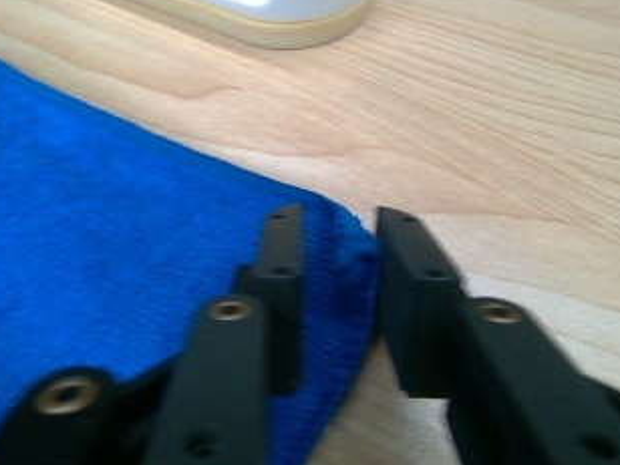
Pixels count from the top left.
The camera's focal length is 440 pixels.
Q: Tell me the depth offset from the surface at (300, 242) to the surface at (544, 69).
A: Looks like 6.8 cm.
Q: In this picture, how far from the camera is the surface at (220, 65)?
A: Maybe 15.3 cm.
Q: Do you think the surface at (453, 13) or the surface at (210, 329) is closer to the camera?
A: I'd say the surface at (210, 329).
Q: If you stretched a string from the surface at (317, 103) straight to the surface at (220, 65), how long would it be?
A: approx 3.9 cm
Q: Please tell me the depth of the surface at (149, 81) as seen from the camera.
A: The surface at (149, 81) sits about 14.9 cm away.
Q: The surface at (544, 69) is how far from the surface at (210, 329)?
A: ~14.8 cm
